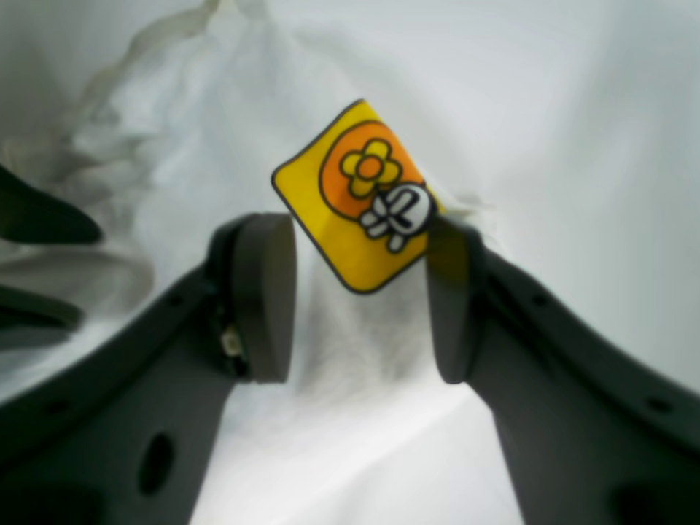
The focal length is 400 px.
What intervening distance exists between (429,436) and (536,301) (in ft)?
0.375

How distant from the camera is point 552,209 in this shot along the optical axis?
175mm

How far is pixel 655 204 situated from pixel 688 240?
1.9 centimetres

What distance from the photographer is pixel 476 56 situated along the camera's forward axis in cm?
20.1

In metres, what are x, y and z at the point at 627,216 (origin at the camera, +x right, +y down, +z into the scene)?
(0.117, -0.019, 0.165)

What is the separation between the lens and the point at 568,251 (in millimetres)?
169

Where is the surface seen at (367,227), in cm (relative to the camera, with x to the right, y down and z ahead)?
(0.6, -1.2, 14.2)

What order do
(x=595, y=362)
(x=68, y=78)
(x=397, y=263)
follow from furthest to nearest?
(x=68, y=78), (x=397, y=263), (x=595, y=362)

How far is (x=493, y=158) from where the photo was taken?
0.614 ft

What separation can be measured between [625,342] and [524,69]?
133 mm

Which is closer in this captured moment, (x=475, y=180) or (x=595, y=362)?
(x=595, y=362)

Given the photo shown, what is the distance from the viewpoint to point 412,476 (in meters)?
0.169

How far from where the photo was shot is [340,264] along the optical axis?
0.470 ft

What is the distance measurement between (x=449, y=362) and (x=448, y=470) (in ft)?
0.324

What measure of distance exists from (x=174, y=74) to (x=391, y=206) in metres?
0.119

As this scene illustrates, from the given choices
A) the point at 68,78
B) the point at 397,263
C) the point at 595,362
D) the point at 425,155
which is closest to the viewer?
the point at 595,362

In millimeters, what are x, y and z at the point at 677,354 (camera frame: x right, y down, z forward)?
(127, 35, 151)

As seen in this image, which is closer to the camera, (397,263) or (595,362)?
(595,362)

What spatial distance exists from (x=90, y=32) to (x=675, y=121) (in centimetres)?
37.1

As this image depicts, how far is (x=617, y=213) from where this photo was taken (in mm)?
167

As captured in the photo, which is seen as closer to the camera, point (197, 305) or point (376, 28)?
point (197, 305)

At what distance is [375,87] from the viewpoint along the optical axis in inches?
8.44

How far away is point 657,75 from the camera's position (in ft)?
0.568
